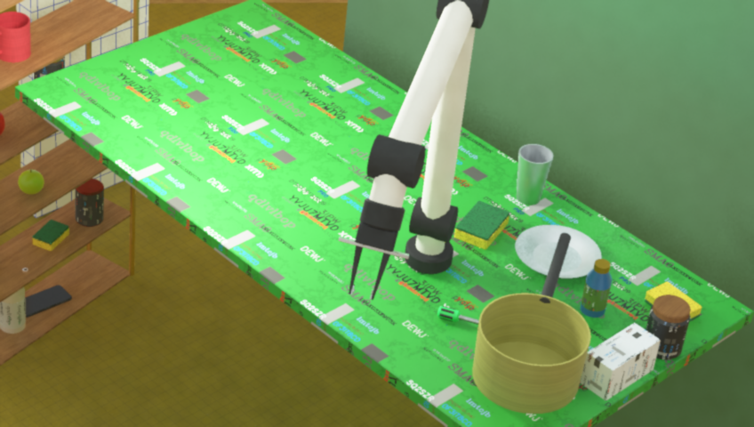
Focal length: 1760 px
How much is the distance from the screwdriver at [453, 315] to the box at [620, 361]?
1.1 feet
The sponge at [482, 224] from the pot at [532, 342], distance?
1.1 feet
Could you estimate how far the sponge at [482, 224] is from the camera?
11.5 feet
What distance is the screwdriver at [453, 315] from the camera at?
10.8 feet
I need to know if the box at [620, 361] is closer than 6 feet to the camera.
No
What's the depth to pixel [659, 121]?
12.7 feet
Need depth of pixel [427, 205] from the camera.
11.0 feet
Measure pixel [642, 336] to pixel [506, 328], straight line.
0.8 feet
